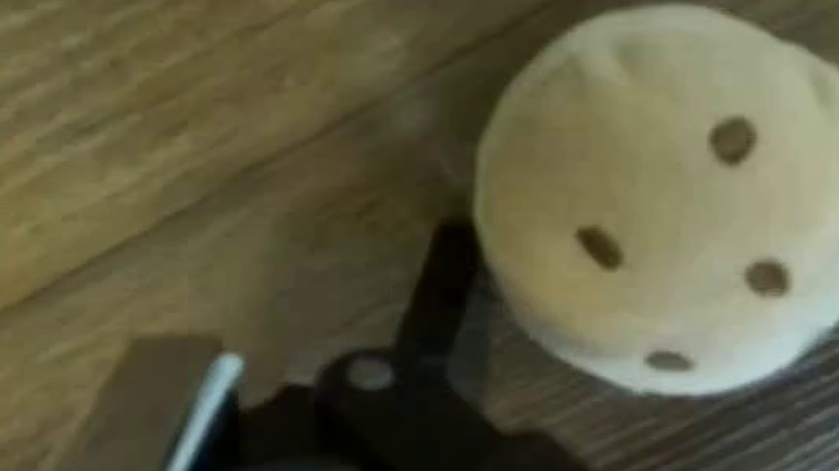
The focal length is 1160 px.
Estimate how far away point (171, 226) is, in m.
0.155
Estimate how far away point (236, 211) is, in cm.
15.6
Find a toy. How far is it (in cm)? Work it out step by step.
Pixel: (678, 201)
Opposite edges: (592, 374), (764, 30)
Span in the image = sqrt((764 - 592)**2 + (374 - 30)**2) = 385 px
Physical span ~ 4.6 cm
Distance = focal length * physical span / span in the image = 1160 * 4.6 / 385 = 13.9 cm
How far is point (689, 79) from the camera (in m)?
0.132
